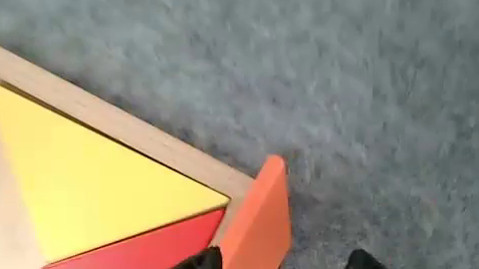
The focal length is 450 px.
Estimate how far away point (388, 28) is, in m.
0.181
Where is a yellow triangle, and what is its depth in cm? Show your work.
Position in the image: (93, 193)
Edge pixels: (47, 260), (107, 139)
Apparent size = sqrt((107 - 47)^2 + (260 - 139)^2) = 135 px
True size ≈ 5.0 cm
Distance from the camera = focal length * true size / apparent size = 450 * 5.0 / 135 = 16.7 cm
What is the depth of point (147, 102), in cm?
17.4
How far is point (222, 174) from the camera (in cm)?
16.7
